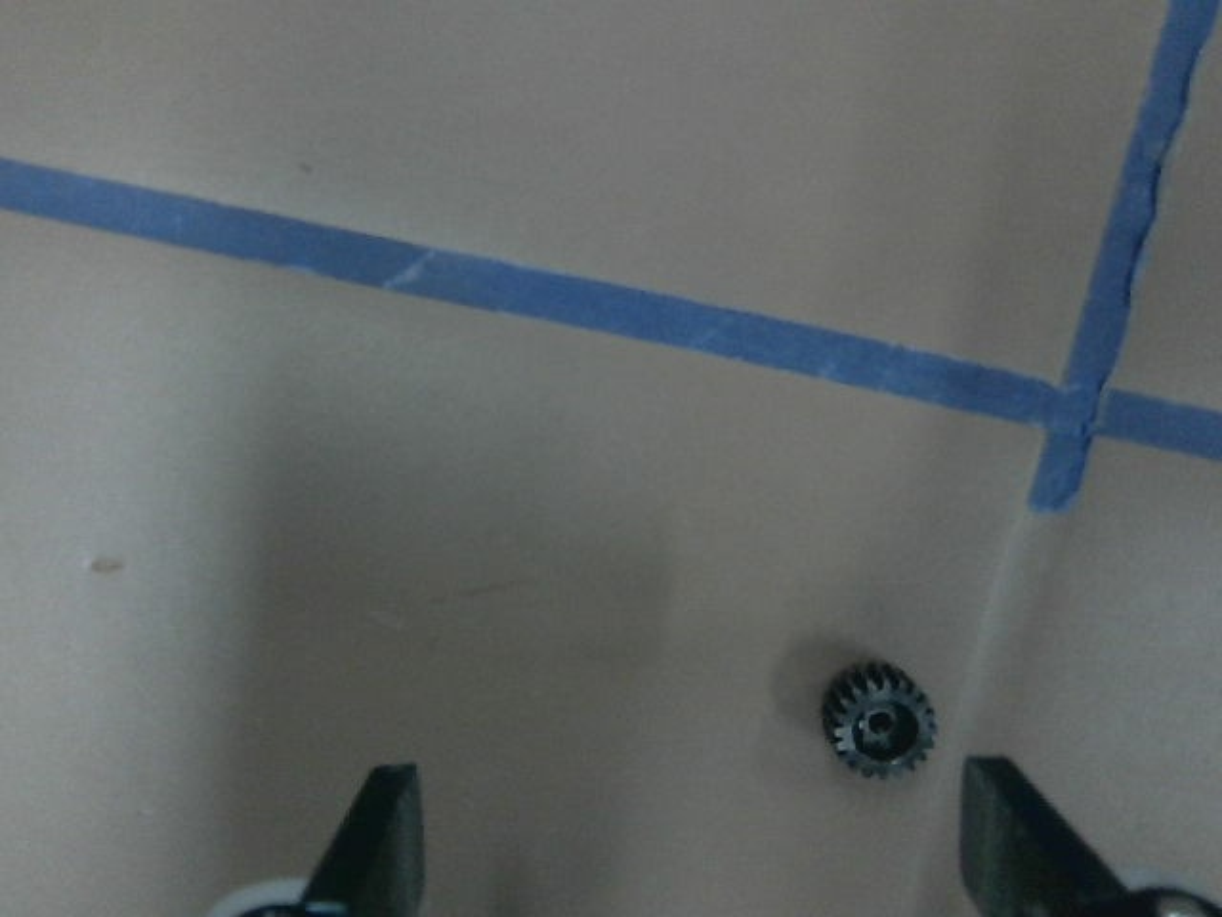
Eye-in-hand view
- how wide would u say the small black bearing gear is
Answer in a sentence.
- I'd say 24 millimeters.
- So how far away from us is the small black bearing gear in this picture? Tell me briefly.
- Approximately 188 millimeters.
